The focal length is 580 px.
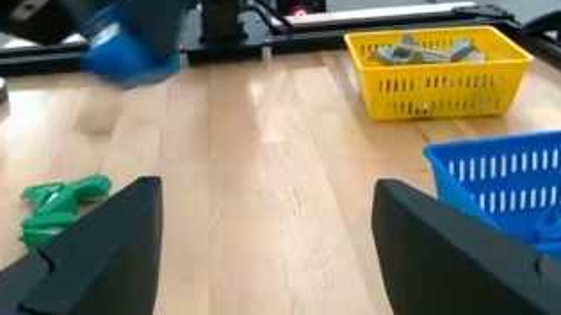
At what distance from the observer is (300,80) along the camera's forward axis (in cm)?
67.7

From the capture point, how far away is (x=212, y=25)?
2.415 feet

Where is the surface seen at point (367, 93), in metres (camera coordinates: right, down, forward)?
(0.081, -0.062, 0.556)

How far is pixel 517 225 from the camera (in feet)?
1.341

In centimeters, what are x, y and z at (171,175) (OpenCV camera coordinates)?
(-9.5, 1.5, 49.6)

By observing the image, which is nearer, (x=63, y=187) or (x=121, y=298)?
(x=121, y=298)

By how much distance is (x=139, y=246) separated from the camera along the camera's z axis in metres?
0.086

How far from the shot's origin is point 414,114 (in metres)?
0.571

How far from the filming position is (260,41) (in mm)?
752

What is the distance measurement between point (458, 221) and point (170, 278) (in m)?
0.318

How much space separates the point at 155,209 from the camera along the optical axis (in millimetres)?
98

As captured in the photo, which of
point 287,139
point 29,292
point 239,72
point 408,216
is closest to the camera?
point 29,292

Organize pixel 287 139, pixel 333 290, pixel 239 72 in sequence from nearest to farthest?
pixel 333 290 → pixel 287 139 → pixel 239 72

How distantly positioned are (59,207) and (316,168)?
21.3 centimetres

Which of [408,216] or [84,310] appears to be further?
[408,216]

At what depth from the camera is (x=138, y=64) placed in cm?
21.3

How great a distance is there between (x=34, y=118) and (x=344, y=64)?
372mm

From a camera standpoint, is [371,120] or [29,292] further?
[371,120]

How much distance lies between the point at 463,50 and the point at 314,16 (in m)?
0.299

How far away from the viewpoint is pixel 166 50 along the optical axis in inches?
8.63

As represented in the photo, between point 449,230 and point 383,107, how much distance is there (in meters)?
0.490

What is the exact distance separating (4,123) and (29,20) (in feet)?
1.169

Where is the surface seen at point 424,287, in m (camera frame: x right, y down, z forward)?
(0.021, 0.019, 0.089)
